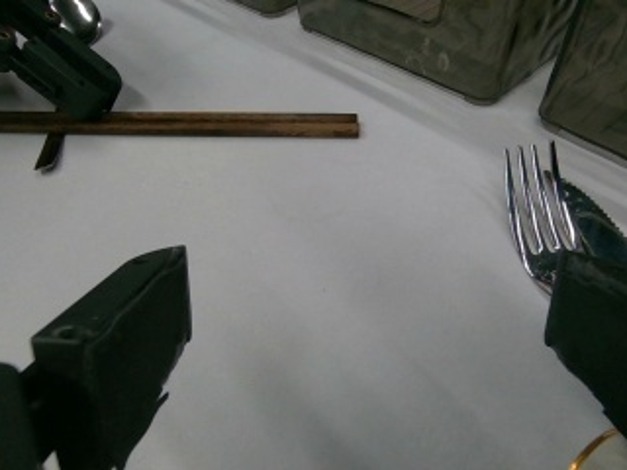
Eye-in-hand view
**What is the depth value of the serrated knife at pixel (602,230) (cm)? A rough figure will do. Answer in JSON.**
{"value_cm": 15}

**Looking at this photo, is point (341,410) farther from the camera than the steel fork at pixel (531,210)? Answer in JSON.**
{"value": false}

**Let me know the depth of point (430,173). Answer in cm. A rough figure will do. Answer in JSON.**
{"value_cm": 18}

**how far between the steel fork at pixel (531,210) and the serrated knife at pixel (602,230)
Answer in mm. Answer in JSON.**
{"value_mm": 25}

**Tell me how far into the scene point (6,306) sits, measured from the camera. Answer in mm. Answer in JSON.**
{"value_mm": 167}

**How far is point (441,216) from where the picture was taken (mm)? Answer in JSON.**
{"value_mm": 169}

